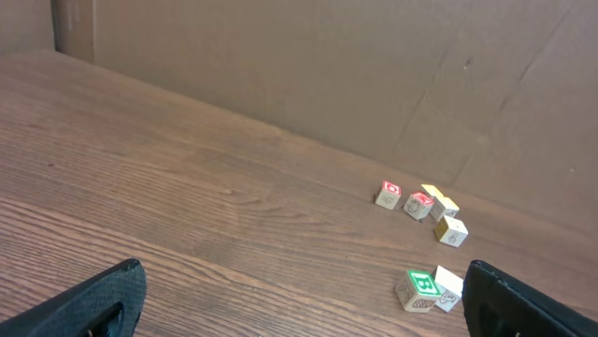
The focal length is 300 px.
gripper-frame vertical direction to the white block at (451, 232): down
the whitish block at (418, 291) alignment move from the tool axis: right 120 mm and down 174 mm
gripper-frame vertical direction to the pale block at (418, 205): down
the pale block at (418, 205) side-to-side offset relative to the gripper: right 185 mm
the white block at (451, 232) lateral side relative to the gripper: right
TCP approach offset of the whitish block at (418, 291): 150 mm
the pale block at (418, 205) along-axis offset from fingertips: 332 mm
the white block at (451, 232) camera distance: 437 mm
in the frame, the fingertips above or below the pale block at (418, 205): below
